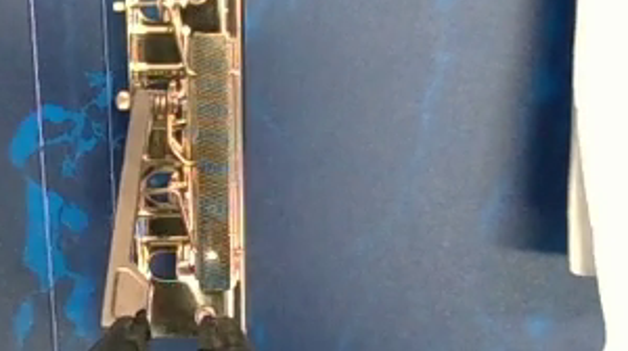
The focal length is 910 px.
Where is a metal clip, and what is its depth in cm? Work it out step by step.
Location: (178, 199)
Endpoints: (126, 150), (241, 150)
Size in the image = 241 - 126 = 115 px
Real size ≈ 2.9 cm
Depth = focal length · real size / size in the image = 910 · 2.9 / 115 = 22.9 cm
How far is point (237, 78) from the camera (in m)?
0.233
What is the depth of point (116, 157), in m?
0.244
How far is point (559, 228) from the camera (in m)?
0.254
